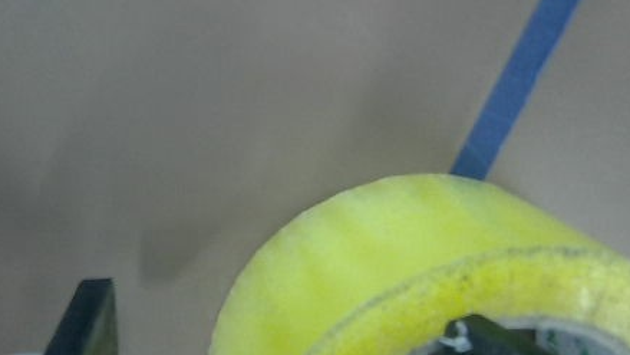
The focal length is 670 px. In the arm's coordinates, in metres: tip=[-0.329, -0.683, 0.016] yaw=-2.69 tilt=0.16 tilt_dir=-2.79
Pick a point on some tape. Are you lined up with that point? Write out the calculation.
Tape: at (346, 299)
Going straight down, the gripper lands at: (281, 310)
Offset right in the picture ≈ 0.007 m
Offset up in the picture ≈ 0.014 m
Picture right, in the arm's axes = (cos(yaw), sin(yaw)) = (cos(-2.69), sin(-2.69)) = (-0.900, -0.436)
Picture up, in the arm's axes = (-sin(yaw), cos(yaw)) = (0.436, -0.900)
Move = offset right · picture right + offset up · picture up = 0.007 · (-0.900, -0.436) + 0.014 · (0.436, -0.900) = (0.000, -0.016) m
Target = tip + move = (-0.329, -0.683) + (0.000, -0.016) = (-0.329, -0.699) m
Distance to move = √(0.000² + (-0.016)²) = 0.016 m
Lined up (within 0.02 m)? 0.016 < 0.02, so yes
